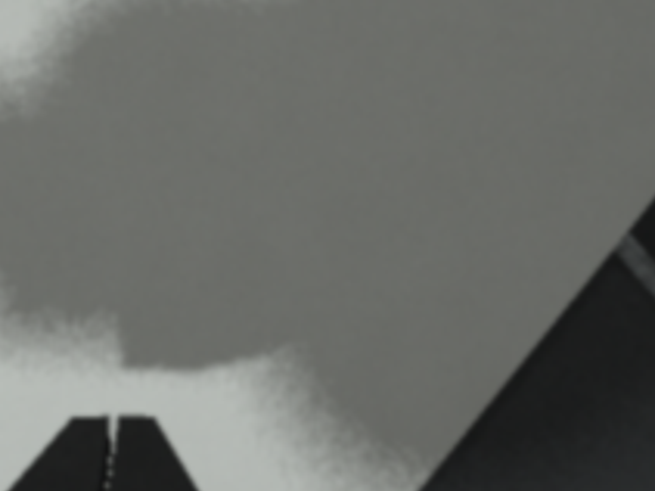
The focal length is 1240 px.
- point (97, 107) observed depth (mm): 146
- estimated depth of point (103, 265) (mm): 141
- point (194, 358) z-depth (mm): 139
